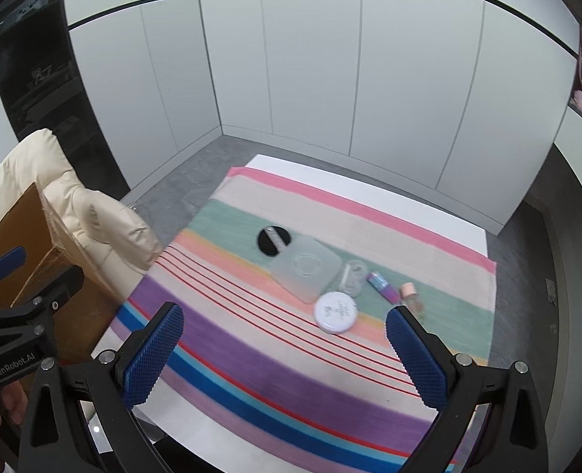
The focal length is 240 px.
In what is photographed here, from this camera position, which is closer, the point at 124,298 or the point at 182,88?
the point at 124,298

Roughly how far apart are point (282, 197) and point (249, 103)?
107.8cm

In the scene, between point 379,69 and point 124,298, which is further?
point 379,69

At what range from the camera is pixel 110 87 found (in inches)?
28.54

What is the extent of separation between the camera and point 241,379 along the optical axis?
0.261 metres

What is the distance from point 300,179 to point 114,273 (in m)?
0.438

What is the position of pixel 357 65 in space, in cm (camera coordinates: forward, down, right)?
(81.1, -71.0, 28.6)

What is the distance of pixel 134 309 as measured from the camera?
310 mm

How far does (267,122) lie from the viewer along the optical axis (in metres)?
1.291

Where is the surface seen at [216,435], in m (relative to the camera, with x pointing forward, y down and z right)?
(0.212, 0.242, -0.088)

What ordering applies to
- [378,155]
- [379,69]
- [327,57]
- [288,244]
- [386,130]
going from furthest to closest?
1. [378,155]
2. [386,130]
3. [327,57]
4. [379,69]
5. [288,244]

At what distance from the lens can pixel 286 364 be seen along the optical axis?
27.3 cm

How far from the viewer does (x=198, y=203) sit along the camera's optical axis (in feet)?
3.705

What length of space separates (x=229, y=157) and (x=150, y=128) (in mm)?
503

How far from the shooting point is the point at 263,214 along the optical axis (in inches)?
16.91

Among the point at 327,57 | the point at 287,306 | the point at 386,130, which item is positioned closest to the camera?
the point at 287,306

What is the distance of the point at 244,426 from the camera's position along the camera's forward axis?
22.2 cm

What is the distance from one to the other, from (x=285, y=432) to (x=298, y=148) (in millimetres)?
1324

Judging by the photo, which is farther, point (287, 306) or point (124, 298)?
point (124, 298)

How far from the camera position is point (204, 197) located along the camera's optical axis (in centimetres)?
115.0

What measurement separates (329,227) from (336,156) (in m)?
0.927

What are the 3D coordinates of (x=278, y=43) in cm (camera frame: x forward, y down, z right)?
(88.7, -90.9, -5.1)

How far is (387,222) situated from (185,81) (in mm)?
1317
